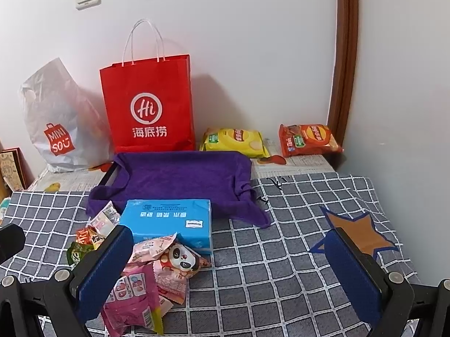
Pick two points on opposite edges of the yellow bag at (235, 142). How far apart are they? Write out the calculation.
Physical size ≈ 17.3 cm
Edges: (203, 140), (264, 145)
Size in pixels = √((264 - 203)² + (145 - 140)²) = 61 px
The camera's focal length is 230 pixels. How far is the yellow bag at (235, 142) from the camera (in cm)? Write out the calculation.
Distance = focal length × physical size / size in pixels = 230 × 17.3 / 61 = 65.2 cm
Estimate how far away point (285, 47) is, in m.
0.606
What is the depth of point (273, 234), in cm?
39.0
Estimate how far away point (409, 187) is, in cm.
40.7
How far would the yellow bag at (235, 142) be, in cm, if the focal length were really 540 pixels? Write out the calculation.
Distance = focal length × physical size / size in pixels = 540 × 17.3 / 61 = 153.1 cm
